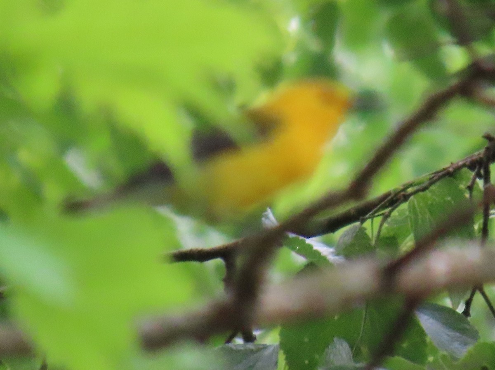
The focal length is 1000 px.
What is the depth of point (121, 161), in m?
0.31
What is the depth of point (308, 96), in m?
0.55
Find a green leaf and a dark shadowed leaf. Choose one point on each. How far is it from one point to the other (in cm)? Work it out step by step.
Green leaf: at (416, 39), depth: about 46.7 cm
Dark shadowed leaf: at (447, 329), depth: about 37.8 cm
Offset across the image: about 12.3 cm
Depth offset = 46.7 - 37.8 = 8.9 cm
Straight-line distance = sqrt(offset across the image^2 + depth offset^2) = sqrt(12.3^2 + 8.9^2) = 15.2 cm
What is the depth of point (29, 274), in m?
0.22
